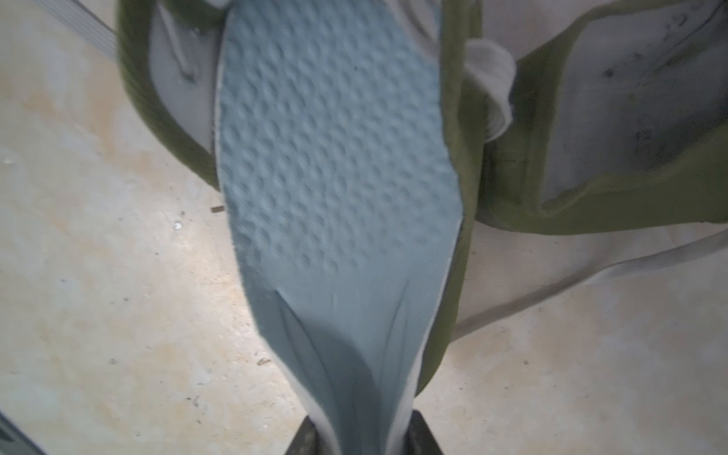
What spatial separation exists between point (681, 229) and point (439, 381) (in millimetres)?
178

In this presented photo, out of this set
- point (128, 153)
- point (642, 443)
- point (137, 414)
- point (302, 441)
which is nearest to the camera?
point (302, 441)

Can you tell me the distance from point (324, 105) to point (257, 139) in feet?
0.05

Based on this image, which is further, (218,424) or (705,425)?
(705,425)

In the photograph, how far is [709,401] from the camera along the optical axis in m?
0.21

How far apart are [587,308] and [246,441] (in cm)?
24.0

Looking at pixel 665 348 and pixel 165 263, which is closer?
pixel 165 263

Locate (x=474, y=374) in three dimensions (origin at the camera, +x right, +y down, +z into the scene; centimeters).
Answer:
(7.4, 9.2, 19.5)

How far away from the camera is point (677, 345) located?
7.93 inches

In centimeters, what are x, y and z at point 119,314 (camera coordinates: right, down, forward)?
(-14.6, 4.9, 17.6)

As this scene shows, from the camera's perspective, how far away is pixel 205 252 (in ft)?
0.57

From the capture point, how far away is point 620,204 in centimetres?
12.9

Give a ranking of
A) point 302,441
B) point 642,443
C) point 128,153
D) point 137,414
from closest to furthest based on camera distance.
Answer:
1. point 302,441
2. point 128,153
3. point 137,414
4. point 642,443

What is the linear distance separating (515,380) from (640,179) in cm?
13.8

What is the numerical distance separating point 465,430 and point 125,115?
27.4 cm

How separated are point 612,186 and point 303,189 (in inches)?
4.92

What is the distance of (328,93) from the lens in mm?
63

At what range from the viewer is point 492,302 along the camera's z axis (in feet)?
0.62

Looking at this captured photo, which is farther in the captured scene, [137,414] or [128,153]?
[137,414]

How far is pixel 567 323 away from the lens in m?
0.19

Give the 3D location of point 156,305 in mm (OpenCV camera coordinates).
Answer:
(-124, 44, 176)

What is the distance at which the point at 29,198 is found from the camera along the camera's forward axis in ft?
0.54

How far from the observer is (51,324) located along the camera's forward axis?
17.4 cm
